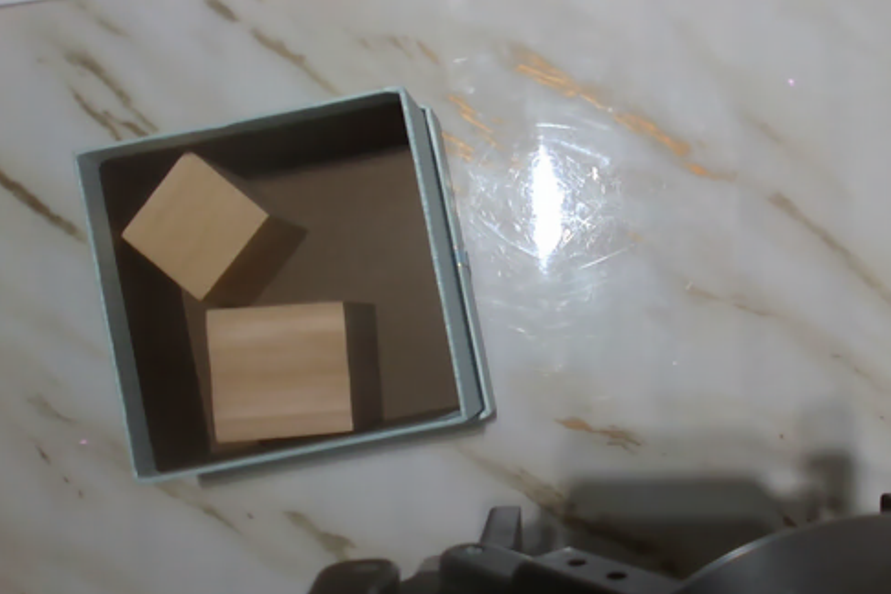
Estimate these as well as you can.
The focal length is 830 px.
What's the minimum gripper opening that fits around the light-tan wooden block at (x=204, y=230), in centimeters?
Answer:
6.5 cm
